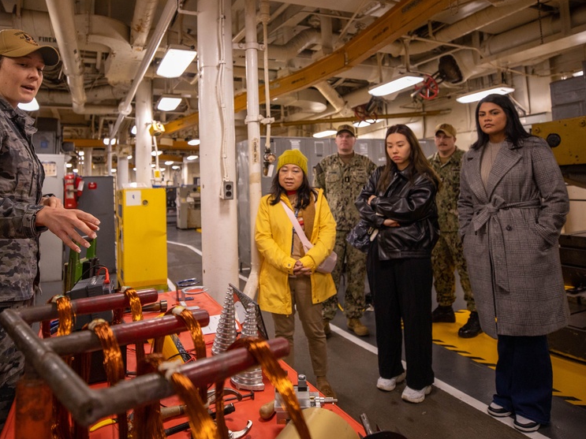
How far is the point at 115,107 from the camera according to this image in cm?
1081

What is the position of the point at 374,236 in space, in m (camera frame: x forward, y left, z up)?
(2.80, -0.56, -0.11)

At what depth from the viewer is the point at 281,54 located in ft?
22.8

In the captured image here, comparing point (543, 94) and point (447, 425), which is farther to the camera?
point (543, 94)

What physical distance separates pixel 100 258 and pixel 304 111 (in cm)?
723

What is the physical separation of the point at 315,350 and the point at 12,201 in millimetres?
1906

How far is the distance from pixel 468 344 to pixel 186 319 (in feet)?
11.3

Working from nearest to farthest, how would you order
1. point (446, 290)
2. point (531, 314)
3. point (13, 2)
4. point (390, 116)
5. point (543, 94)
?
point (531, 314) → point (446, 290) → point (13, 2) → point (543, 94) → point (390, 116)

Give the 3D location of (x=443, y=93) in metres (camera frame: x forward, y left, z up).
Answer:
(9.79, -3.64, 3.04)

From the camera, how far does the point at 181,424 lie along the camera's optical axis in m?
1.21

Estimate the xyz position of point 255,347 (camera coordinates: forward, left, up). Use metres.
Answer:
(0.71, 0.06, -0.22)

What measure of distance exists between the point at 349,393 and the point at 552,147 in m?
2.47

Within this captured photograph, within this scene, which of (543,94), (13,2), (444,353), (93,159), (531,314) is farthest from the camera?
(93,159)

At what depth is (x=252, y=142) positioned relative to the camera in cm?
402

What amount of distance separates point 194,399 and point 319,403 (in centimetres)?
77

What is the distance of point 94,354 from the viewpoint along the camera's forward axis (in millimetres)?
1413

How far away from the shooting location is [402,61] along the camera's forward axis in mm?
7801

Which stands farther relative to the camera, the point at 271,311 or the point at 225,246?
the point at 225,246

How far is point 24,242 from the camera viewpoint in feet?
5.16

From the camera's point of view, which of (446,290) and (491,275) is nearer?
(491,275)

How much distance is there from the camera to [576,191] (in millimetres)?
7313

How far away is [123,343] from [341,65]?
5.27m

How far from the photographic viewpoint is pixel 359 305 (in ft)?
13.4
